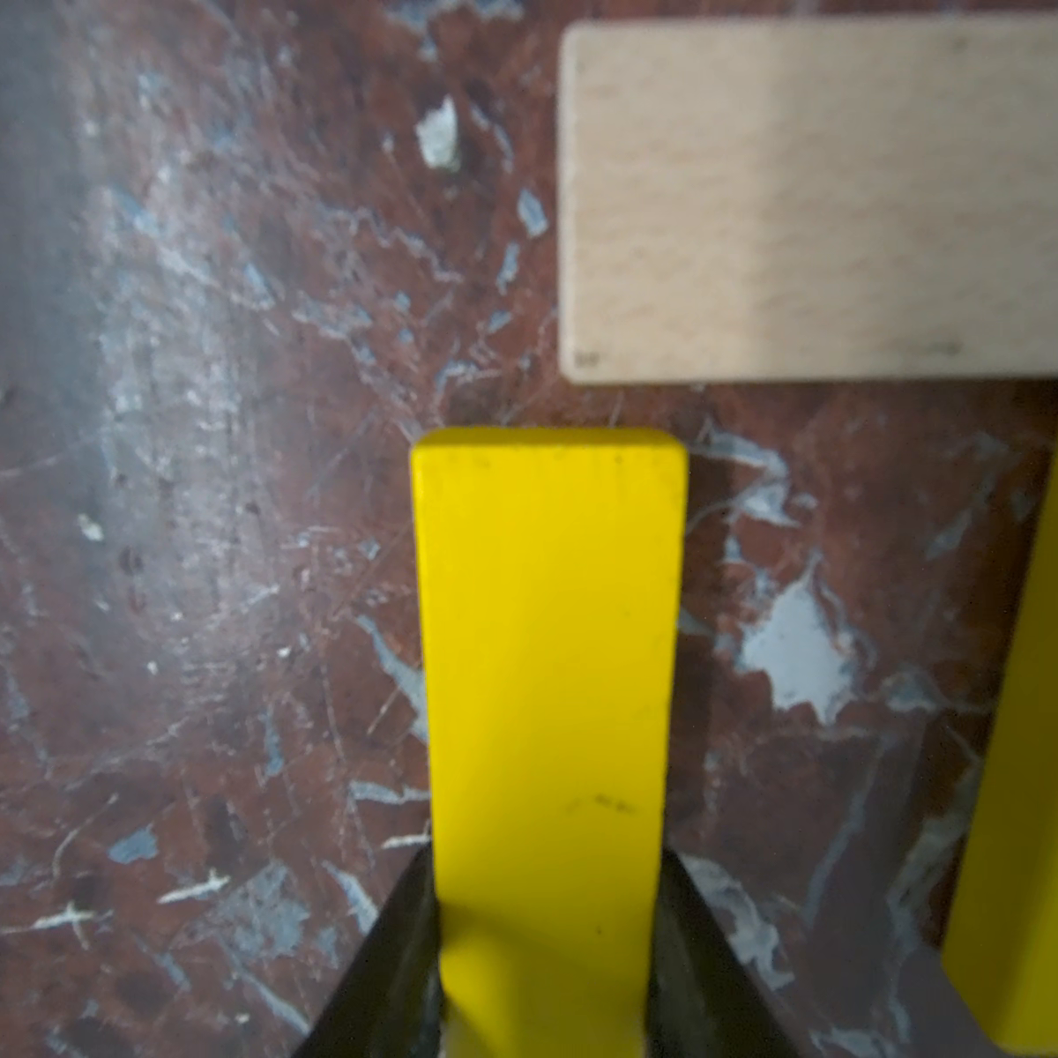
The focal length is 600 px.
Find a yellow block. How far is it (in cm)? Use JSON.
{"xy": [550, 512], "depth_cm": 6.5}
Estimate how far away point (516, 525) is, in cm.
6.5
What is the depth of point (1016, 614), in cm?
8.4
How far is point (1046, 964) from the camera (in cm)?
8.2
